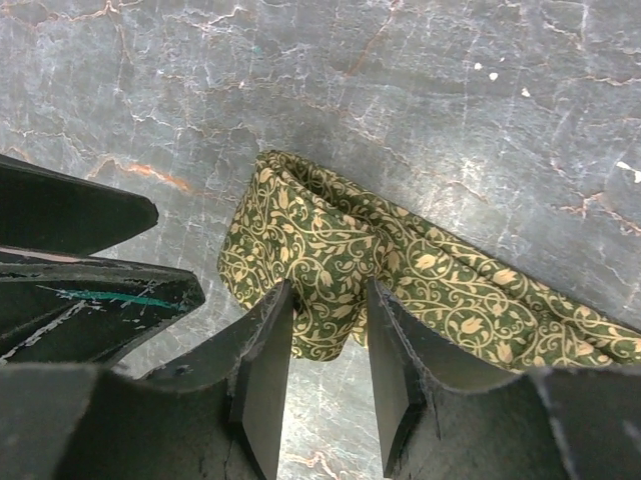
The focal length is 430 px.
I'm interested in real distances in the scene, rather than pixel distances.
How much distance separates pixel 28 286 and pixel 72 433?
98 millimetres

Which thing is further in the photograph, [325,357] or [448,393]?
[325,357]

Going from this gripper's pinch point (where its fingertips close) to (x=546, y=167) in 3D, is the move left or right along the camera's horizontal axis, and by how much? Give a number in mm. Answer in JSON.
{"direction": "right", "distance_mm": 78}

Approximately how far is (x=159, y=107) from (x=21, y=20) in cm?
16.7

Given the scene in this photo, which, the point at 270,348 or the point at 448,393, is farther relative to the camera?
the point at 270,348

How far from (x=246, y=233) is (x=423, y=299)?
0.073 metres

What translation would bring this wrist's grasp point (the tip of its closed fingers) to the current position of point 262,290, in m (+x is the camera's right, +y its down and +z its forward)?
(-0.024, 0.002, 0.014)

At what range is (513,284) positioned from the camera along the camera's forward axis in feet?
0.500

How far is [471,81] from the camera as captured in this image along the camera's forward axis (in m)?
0.164

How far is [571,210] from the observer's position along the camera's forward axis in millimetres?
148

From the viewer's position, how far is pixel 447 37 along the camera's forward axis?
6.61 inches

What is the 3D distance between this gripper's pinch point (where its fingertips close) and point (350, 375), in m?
0.064

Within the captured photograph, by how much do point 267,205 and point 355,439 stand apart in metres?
0.114

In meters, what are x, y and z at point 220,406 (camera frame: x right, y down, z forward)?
(-0.013, 0.022, 0.058)

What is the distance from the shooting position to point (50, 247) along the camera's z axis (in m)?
0.179

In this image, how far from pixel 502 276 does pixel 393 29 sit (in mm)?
110

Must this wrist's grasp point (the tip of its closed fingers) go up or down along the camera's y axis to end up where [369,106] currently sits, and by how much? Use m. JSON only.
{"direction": "up", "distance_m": 0.075}

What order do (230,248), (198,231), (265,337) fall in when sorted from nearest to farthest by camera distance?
(265,337), (230,248), (198,231)

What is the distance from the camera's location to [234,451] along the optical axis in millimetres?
66

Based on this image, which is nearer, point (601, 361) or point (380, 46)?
point (601, 361)

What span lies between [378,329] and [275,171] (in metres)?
0.080

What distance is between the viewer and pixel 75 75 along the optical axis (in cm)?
29.0

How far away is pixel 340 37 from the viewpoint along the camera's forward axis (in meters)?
0.191

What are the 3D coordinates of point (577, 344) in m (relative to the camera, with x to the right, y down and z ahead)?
(0.084, 0.034, 0.138)

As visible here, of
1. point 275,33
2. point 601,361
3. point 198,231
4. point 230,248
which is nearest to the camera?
point 601,361

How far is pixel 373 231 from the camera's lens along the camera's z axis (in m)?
0.149

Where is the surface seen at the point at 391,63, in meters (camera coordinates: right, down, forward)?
(0.030, -0.074, 0.180)
